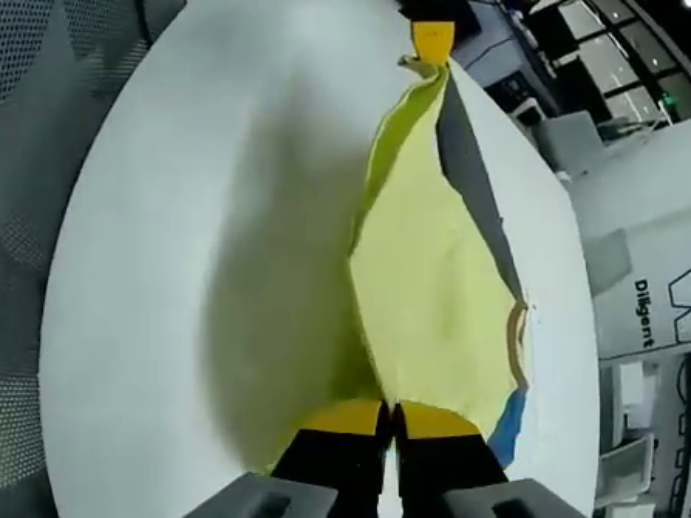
- From the camera, how far is the point at column 255, row 388 (m)?
- 0.182 metres
- So how far away from us is the point at column 600, row 113 in this picture (m)?
- 2.088 metres
- Given the point at column 476, row 223 and the point at column 524, row 13, return the one closer to the camera.
- the point at column 476, row 223
- Checking: how far is the point at column 526, row 344 from my camera right now (m)?
- 0.417 metres
- Could you check which is nearer to the camera, the point at column 577, row 212 or the point at column 532, row 514?
- the point at column 532, row 514
- what is distance between the point at column 476, row 223 and the point at column 526, row 344
I need it in m.
- 0.201 metres
